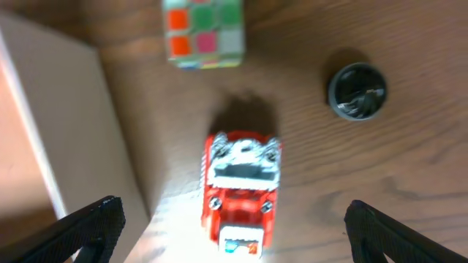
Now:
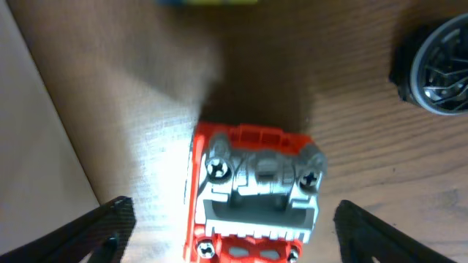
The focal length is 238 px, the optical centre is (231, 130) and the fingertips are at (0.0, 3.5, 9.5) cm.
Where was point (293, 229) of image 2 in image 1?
[262, 183]
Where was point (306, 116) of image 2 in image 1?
[276, 129]
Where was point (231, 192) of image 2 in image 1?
[226, 165]
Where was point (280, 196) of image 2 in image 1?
[255, 167]
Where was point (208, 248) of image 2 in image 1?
[215, 202]
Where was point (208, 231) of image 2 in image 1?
[215, 190]
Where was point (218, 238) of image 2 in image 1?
[221, 193]
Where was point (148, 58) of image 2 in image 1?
[177, 100]
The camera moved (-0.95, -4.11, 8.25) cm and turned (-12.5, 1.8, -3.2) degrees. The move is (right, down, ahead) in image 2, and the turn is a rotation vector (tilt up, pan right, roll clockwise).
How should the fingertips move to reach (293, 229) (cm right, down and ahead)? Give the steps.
In image 1: (262, 183)
Lens distortion: small
Without the rotation = (262, 183) rotated by (12.5, -1.8, 3.2) degrees = (252, 132)
Disparity in y = 132 − 229 = -97 px
Pixels from centre = 132 − 130 = 2 px
Depth = (focal length × move down − pixels from centre × move ahead) / disparity = (238 × (-4.11) − 2 × 8.25) / (-97) = (-978.18 − 16.5) / (-97) = -994.68 / (-97) = 10.3 cm
Right of the camera = (x − centre x) × depth / focal length = (293 − 231) × 10.3 / 238 = 2.7 cm
Down from the camera = (y − centre y) × depth / focal length = (229 − 130) × 10.3 / 238 = 4.3 cm
Offset = (right, down, depth) − fingertips = (2.7, 4.3, 10.3) − (0.0, 3.5, 9.5) = (2.7, 0.8, 0.8) cm
Between the fingers? maybe
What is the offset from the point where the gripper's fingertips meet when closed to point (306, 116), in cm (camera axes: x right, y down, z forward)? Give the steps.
In image 1: (276, 129)
Lens distortion: small
Without the rotation = (276, 129) rotated by (12.5, -1.8, 3.2) degrees = (271, 79)
Disparity in y = 79 − 116 = -37 px
Pixels from centre = 79 − 130 = -51 px
Depth = (focal length × move down − pixels from centre × move ahead) / disparity = (238 × (-4.11) − (-51) × 8.25) / (-37) = (-978.18 − (-420.75)) / (-37) = -557.43 / (-37) = 15.1 cm
Right of the camera = (x − centre x) × depth / focal length = (306 − 231) × 15.1 / 238 = 4.8 cm
Down from the camera = (y − centre y) × depth / focal length = (116 − 130) × 15.1 / 238 = -0.9 cm
Offset = (right, down, depth) − fingertips = (4.8, -0.9, 15.1) − (0.0, 3.5, 9.5) = (4.8, -4.4, 5.6) cm
Between the fingers? no
